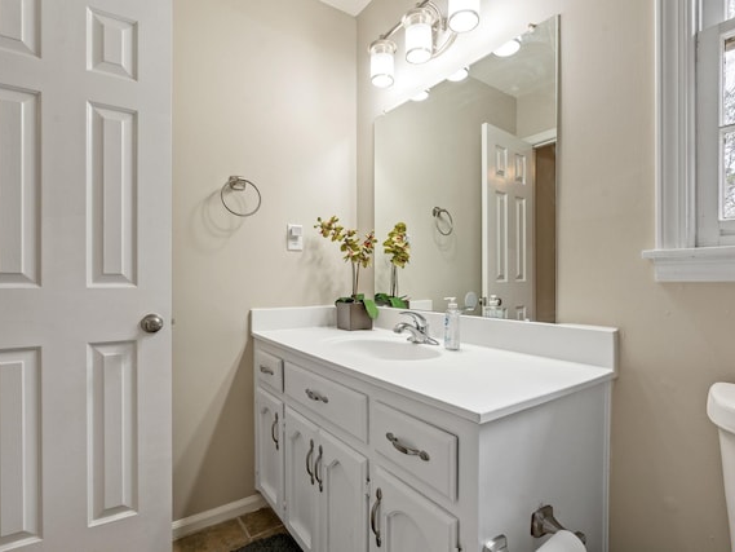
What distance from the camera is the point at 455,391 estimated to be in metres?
0.84

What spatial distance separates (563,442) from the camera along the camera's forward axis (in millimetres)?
904

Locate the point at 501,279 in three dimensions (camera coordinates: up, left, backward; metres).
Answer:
(-0.01, -0.48, -1.35)

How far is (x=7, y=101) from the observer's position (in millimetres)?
1093

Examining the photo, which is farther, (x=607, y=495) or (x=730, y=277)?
(x=607, y=495)

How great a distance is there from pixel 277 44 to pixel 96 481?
1.89m

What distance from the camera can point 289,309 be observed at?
6.09 feet

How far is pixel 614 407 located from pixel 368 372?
0.68 meters

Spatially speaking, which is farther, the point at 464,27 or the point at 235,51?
the point at 235,51

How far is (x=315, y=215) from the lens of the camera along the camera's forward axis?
1.95 m

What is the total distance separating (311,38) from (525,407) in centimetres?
196

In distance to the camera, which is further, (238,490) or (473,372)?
(238,490)

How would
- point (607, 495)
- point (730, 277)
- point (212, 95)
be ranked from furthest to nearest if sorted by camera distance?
1. point (212, 95)
2. point (607, 495)
3. point (730, 277)

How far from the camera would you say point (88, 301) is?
3.90 feet

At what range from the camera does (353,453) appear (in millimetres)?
1070

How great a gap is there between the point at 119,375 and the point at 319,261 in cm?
99

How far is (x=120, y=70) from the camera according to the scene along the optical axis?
124 cm

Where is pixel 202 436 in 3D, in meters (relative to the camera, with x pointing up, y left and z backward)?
(-0.69, 0.71, -1.67)

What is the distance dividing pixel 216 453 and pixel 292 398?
0.58m

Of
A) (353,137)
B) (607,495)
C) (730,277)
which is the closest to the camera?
(730,277)

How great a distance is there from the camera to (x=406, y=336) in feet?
5.33

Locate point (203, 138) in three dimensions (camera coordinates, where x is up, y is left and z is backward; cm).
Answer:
(59, 70, -166)

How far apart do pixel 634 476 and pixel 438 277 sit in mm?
917
